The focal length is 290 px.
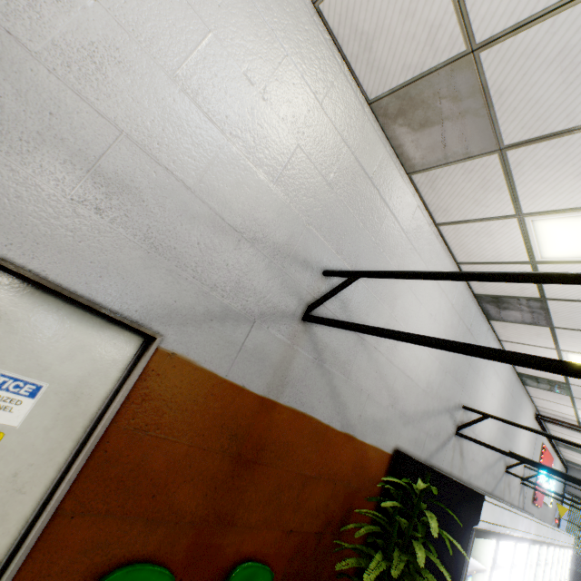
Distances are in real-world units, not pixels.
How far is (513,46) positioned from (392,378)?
9.94 feet

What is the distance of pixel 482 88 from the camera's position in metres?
2.26

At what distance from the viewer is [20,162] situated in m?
1.28

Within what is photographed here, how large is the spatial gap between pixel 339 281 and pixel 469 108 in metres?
1.79

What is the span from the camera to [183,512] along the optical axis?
6.08ft

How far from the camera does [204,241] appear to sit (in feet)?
6.02

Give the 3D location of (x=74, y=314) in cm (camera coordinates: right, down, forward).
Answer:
(-111, 12, 150)

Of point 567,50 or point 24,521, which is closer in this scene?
point 24,521

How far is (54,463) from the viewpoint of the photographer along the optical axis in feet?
4.87

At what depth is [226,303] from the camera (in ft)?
6.42

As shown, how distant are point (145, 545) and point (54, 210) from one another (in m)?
1.93

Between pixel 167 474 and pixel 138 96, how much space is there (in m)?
2.17

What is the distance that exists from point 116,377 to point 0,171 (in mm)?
1107

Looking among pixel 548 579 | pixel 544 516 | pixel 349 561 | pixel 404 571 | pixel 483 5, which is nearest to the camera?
pixel 483 5

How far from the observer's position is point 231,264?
1.96 metres

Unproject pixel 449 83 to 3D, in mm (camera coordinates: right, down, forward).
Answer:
(1279, -1658, 2332)

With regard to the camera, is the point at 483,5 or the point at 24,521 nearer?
the point at 24,521

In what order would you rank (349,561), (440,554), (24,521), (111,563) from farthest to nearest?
(440,554), (349,561), (111,563), (24,521)

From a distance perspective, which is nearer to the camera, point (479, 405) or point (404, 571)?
point (404, 571)

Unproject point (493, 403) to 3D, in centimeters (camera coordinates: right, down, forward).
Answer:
(410, 229, 588)

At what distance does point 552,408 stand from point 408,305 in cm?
784

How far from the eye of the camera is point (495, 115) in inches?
94.0

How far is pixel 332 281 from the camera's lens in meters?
2.61
